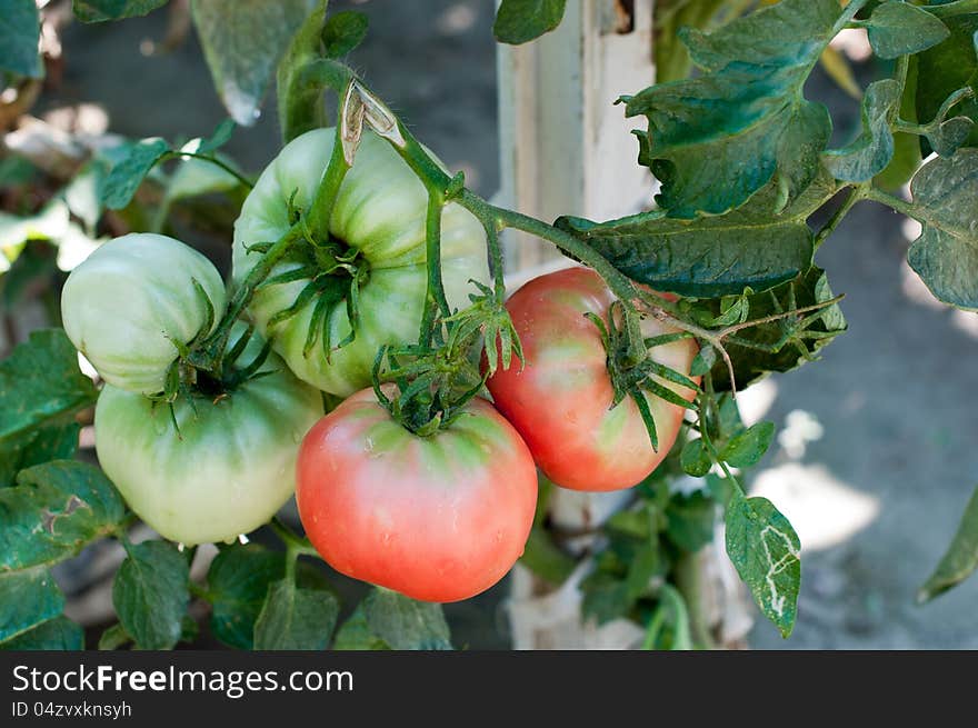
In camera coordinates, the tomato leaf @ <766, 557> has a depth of 0.51 metres.
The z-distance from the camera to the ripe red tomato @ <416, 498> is 0.48 metres.
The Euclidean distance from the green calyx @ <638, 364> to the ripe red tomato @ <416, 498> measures 0.08 metres.
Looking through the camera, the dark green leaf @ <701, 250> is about 0.51 metres away.
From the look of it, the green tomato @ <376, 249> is 0.51 metres from the camera.
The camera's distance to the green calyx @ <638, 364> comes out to 0.50 metres.
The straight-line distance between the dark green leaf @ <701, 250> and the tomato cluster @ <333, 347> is 0.12 metres.
